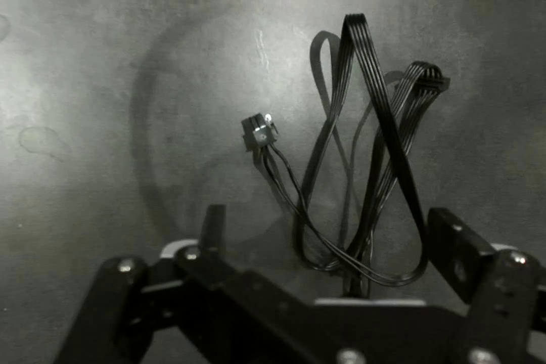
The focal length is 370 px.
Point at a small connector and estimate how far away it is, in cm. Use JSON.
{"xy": [260, 129], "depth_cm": 24.2}
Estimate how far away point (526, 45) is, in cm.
28.1
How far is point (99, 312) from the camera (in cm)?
8.9
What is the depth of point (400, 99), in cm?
25.2
